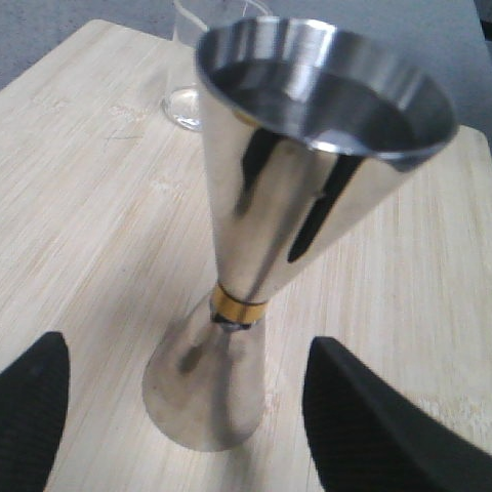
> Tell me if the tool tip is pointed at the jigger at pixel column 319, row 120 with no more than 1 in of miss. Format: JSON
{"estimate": false}
